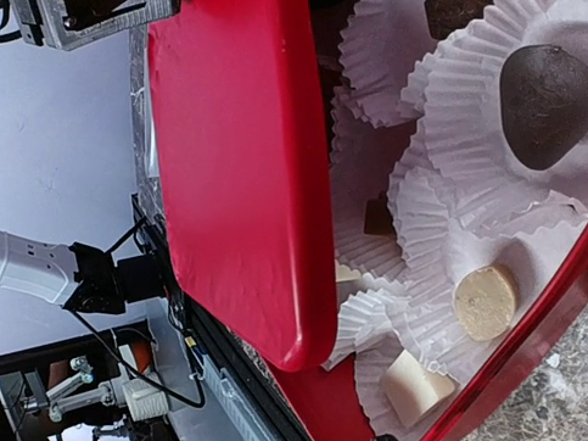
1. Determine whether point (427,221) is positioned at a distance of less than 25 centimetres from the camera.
yes
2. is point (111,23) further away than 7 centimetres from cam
yes
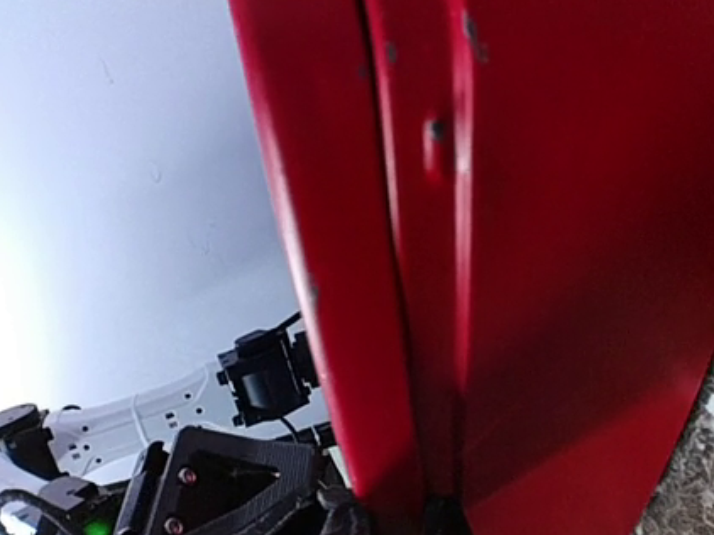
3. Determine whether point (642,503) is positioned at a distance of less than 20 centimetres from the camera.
yes
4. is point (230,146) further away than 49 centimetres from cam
yes
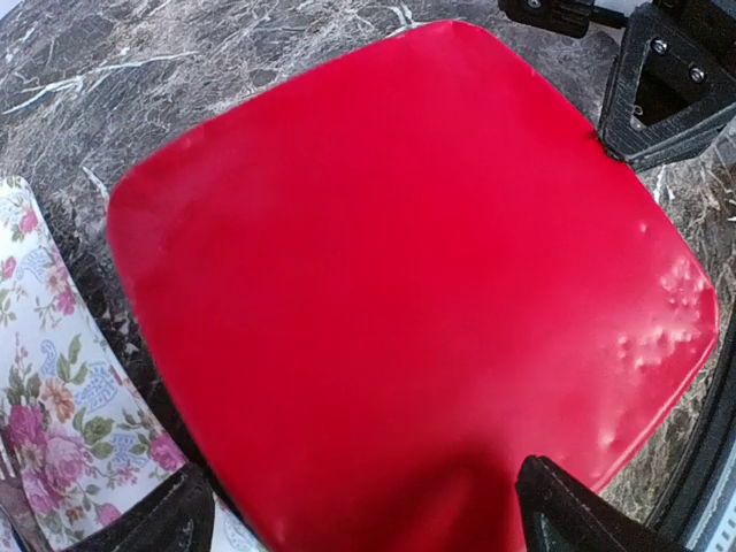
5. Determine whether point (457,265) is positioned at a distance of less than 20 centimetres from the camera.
yes
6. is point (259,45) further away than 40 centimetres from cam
no
